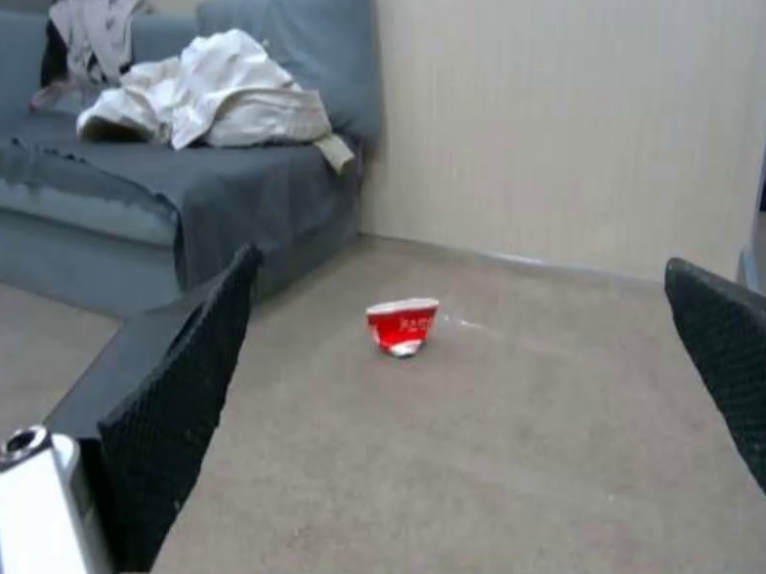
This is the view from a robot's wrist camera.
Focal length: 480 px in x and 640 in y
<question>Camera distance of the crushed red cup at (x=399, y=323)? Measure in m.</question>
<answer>1.032 m</answer>
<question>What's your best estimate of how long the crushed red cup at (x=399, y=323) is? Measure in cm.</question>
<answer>13.3 cm</answer>
